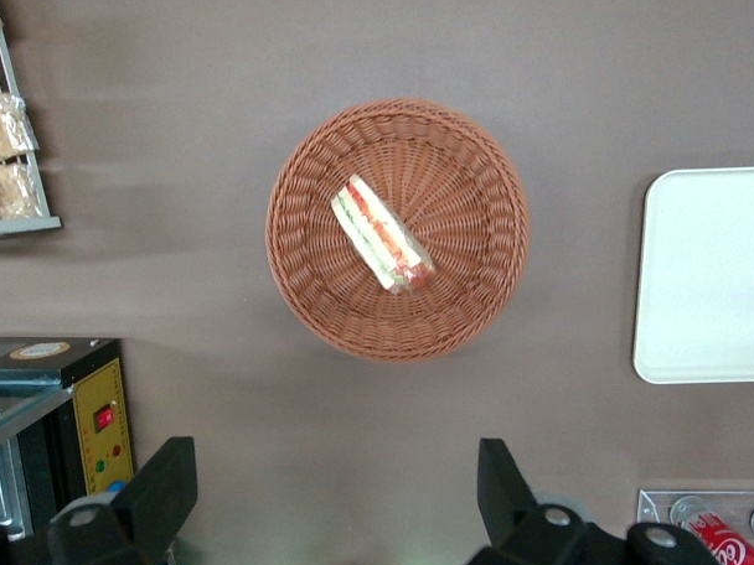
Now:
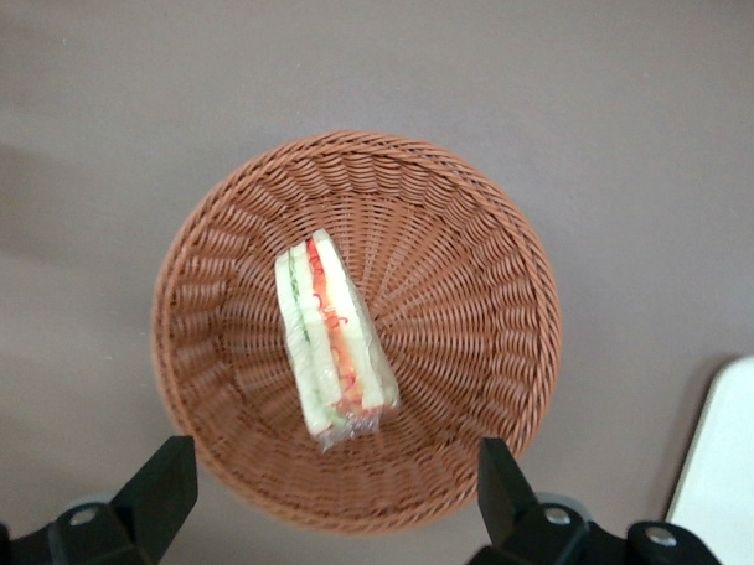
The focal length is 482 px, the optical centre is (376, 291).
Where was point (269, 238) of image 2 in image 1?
[322, 191]
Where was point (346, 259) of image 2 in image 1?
[375, 188]
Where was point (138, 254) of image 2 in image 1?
[242, 228]
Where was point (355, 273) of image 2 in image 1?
[383, 196]
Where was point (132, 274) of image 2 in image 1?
[242, 242]
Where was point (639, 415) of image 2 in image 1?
[601, 235]
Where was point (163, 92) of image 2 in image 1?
[224, 117]
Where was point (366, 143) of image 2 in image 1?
[365, 110]
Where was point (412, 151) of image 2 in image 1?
[395, 107]
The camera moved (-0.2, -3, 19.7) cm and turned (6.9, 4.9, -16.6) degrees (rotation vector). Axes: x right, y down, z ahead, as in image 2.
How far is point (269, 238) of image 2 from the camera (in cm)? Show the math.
In image 1: (322, 191)
Lens distortion: small
With the camera's turn undone = (322, 191) rotated by (-6.9, -4.9, 16.6) degrees = (304, 232)
Parallax in x = 304 - 269 = 35 px
Pixels from centre = 304 - 376 = -72 px
Depth = (focal length * move right - pixels from centre * move ahead) / parallax = (482 * (-0.2) - (-72) * 19.7) / 35 = (-96.4 - (-1418.4)) / 35 = 1322 / 35 = 37.8 cm
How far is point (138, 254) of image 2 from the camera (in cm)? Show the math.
In image 1: (242, 228)
Lens distortion: small
With the camera's turn undone = (242, 228) rotated by (-6.9, -4.9, 16.6) degrees = (215, 243)
Parallax in x = 215 - 138 = 77 px
Pixels from centre = 215 - 376 = -161 px
Depth = (focal length * move right - pixels from centre * move ahead) / parallax = (482 * (-0.2) - (-161) * 19.7) / 77 = (-96.4 - (-3171.7)) / 77 = 3075.3 / 77 = 39.9 cm
